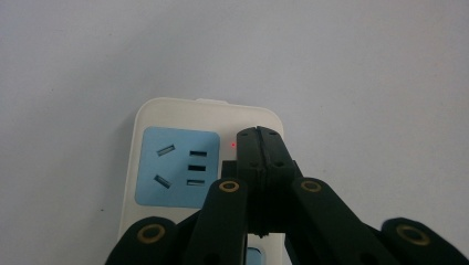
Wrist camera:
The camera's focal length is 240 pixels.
Jaw opening for the blue socket panel (centimeters)?
Answer: 3.3
Could you figure out which of the black switch and the tiny red light is farther away?
Answer: tiny red light
I'd like to know the distance between the blue socket panel located at x=177, y=167 and the black switch located at x=228, y=167. Use centimeters.
Answer: 2.6
